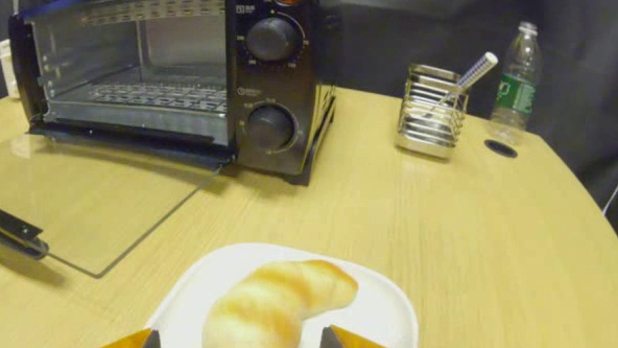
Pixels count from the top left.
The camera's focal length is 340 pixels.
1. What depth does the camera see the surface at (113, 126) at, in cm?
30.8 centimetres
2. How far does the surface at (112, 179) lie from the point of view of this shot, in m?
0.282 metres
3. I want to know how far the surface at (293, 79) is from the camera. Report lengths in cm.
24.1 centimetres
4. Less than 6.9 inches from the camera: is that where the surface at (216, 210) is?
no
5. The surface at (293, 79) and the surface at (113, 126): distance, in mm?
205 millimetres
